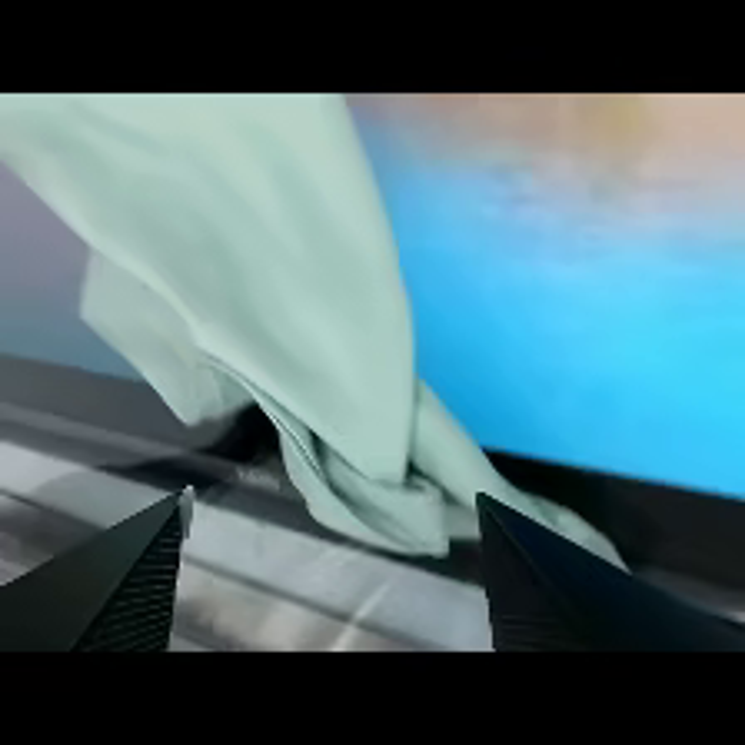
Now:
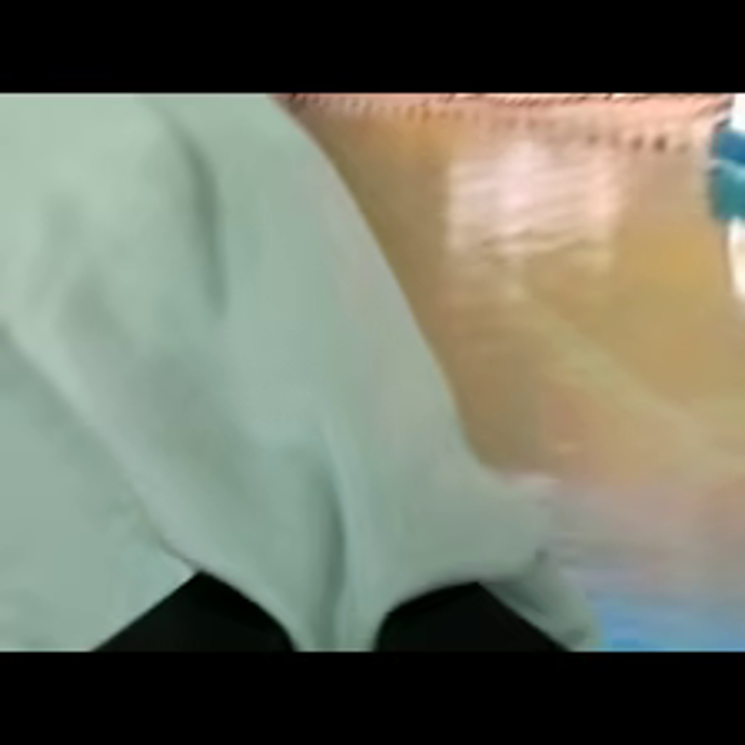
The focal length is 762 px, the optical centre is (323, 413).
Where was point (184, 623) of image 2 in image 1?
moved
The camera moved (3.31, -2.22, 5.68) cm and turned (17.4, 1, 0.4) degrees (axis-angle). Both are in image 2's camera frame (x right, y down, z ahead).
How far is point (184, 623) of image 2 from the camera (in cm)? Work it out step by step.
Match in image 1: it moved, so can't triangulate
Depth by eye ≈ 14.3 cm
